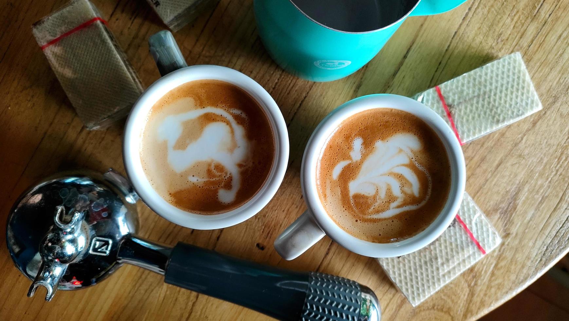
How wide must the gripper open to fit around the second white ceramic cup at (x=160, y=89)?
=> About 8.5 centimeters, judging by the image.
